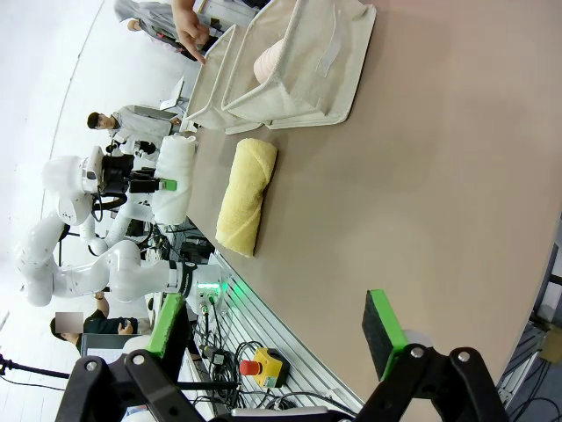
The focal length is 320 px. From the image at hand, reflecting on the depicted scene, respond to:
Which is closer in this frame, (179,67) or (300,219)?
(300,219)

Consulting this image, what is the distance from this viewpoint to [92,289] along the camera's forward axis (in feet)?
2.912

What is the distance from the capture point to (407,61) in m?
0.355

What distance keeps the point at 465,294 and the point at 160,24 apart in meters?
2.723

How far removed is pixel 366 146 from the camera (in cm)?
40.3

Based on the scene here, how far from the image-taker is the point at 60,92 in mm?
3652

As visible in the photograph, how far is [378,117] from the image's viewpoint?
0.388 m

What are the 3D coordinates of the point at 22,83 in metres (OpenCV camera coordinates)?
(-3.858, -1.996, 3.258)

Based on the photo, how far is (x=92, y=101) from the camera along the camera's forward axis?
3.970 metres

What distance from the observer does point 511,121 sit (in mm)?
231

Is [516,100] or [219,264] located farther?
[219,264]

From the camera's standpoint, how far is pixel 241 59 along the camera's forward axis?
618mm

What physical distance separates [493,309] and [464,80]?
0.233 m

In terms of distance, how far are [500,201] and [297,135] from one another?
0.389 m

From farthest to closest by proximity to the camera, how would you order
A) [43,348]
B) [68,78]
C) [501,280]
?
[68,78] → [43,348] → [501,280]

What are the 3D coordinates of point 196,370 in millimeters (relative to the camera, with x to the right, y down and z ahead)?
(-349, 621, 1161)

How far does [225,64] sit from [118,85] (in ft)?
15.027

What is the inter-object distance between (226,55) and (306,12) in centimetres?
31.2

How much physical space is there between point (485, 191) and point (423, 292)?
4.56 inches

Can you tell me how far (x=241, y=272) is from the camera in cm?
65.9

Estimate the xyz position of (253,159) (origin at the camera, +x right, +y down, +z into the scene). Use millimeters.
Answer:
(-53, -107, 581)

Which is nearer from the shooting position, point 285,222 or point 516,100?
point 516,100

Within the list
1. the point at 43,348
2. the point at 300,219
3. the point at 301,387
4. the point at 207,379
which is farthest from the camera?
the point at 43,348
